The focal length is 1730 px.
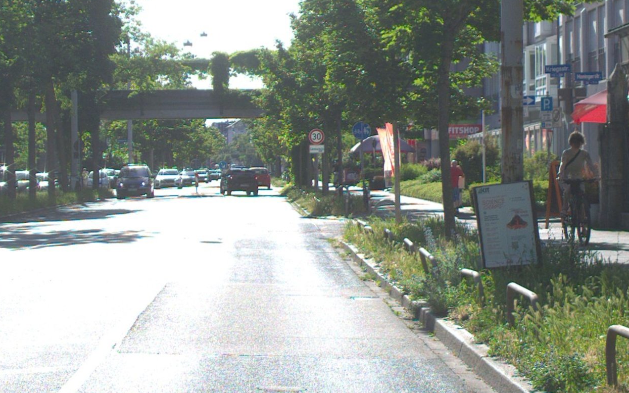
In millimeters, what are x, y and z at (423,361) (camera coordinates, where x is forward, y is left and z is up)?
(14565, -918, -1382)

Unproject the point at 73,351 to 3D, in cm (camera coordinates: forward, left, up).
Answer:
(1455, 204, -130)

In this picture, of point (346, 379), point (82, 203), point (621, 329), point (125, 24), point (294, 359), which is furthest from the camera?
point (82, 203)

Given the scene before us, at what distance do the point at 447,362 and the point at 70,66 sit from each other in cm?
5968

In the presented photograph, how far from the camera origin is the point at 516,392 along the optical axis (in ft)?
39.8

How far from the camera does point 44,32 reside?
67141 mm

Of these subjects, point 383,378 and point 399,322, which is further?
point 399,322

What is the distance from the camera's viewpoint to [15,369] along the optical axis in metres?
13.3

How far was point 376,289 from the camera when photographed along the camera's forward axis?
23241 mm

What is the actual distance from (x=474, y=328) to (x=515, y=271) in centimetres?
183

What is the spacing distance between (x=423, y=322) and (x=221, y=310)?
89.2 inches

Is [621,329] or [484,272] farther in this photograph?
[484,272]

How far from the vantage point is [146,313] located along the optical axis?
732 inches

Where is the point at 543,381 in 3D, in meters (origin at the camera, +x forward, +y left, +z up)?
(11.52, -1.52, -1.21)

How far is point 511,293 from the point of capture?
17.0 metres

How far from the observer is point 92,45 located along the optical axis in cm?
7153

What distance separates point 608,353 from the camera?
480 inches

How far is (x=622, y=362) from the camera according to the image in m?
10.5

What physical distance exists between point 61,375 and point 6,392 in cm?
100

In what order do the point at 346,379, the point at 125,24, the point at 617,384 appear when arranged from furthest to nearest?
the point at 125,24
the point at 346,379
the point at 617,384

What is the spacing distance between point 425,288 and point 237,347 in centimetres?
515

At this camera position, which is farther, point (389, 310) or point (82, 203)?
point (82, 203)

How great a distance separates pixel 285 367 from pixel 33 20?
45757 mm
